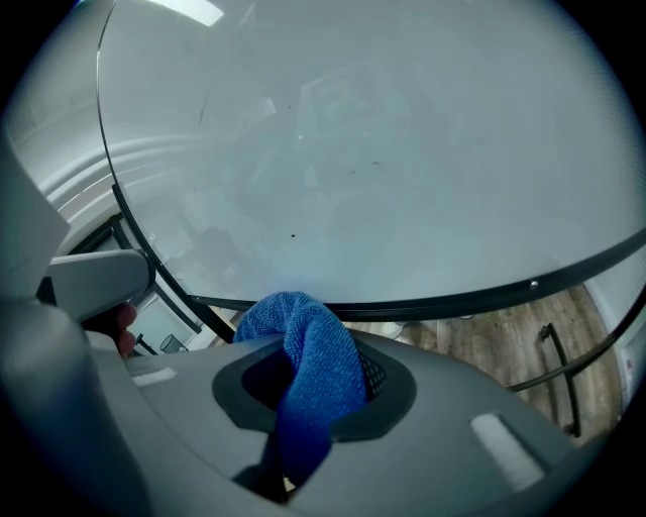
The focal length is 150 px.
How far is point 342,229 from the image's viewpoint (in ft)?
0.332

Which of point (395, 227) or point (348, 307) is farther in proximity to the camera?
point (348, 307)

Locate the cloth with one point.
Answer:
(308,375)

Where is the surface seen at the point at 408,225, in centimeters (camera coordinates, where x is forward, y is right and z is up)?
(8.6, 5.2, 1.9)

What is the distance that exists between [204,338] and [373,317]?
2037 mm

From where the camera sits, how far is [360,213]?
0.092 m

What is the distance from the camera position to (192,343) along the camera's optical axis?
4.285 ft

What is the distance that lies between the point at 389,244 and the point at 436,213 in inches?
1.40

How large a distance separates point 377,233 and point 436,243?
4.0 cm

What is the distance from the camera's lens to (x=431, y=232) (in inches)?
3.27

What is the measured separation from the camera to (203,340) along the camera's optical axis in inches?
51.85

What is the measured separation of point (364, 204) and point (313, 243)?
0.047m

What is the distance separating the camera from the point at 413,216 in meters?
0.083

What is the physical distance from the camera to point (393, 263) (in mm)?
101

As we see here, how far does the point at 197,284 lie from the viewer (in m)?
0.225

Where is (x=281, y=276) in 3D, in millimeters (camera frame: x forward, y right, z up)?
(141, -40, -18)
